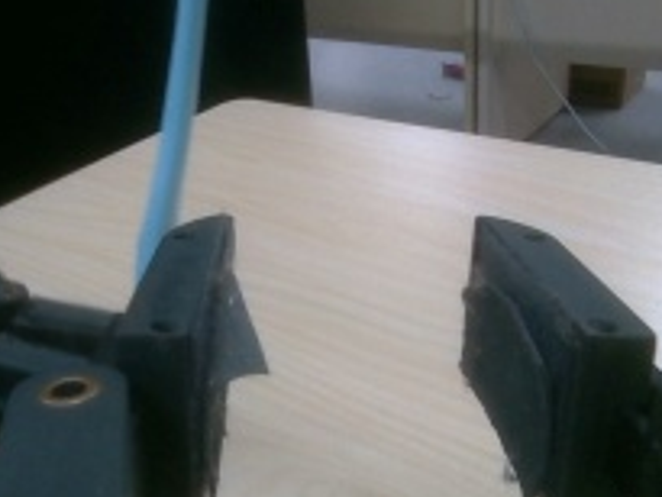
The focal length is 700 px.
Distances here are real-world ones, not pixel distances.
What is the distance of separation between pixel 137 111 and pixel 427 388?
136.3 centimetres

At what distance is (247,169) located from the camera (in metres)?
0.525

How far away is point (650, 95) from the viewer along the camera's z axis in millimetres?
2270

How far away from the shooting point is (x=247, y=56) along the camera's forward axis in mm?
1551

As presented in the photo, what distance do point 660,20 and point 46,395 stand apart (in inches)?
65.20

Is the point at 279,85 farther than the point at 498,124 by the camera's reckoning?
No

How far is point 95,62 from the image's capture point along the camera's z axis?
1.413 m

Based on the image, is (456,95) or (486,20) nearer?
(486,20)

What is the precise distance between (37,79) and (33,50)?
5.6 cm

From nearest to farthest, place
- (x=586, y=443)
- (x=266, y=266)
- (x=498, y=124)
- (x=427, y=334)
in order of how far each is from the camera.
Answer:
(x=586, y=443)
(x=427, y=334)
(x=266, y=266)
(x=498, y=124)

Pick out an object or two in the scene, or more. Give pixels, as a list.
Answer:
- toothbrush shaft [172, 111]

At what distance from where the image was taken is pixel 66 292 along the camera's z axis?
398 mm

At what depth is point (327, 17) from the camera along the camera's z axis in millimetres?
1963

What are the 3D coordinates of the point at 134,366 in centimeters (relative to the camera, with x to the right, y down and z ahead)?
(-2.0, 1.2, 7.0)

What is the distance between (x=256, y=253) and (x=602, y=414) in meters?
0.351

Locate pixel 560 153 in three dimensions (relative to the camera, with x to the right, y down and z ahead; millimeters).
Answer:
(161, -68, 502)

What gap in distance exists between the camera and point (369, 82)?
8.556 ft

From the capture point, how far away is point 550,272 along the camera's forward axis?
0.289ft
